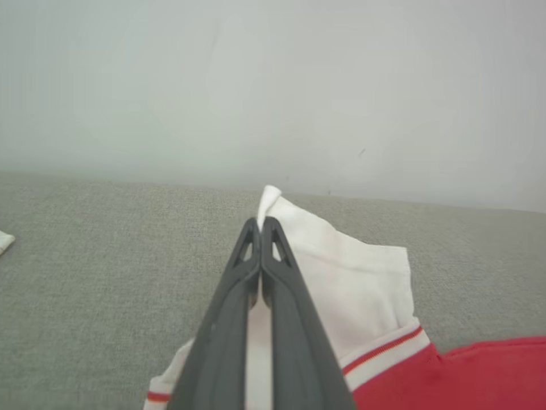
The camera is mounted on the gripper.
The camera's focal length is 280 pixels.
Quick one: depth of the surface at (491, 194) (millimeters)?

approx. 590 mm

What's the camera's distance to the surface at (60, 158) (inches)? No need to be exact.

approx. 15 in

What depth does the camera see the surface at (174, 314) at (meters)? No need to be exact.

approx. 0.17 m

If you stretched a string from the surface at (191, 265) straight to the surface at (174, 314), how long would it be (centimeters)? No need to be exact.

approx. 4 cm

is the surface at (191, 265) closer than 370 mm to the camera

yep

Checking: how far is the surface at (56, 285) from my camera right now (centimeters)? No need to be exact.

approx. 16 cm

